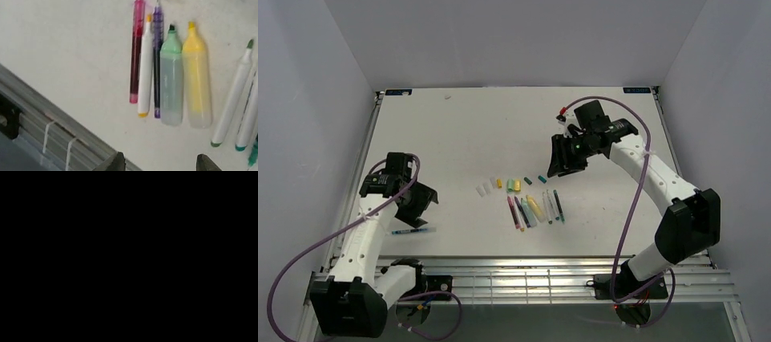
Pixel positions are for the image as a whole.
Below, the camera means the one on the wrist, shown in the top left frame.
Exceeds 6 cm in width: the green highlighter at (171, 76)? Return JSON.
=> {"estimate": false}
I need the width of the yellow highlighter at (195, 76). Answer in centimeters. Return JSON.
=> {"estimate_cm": 2}
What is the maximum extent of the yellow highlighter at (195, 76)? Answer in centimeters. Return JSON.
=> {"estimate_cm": 10}
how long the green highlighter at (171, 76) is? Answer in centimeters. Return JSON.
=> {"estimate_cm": 10}
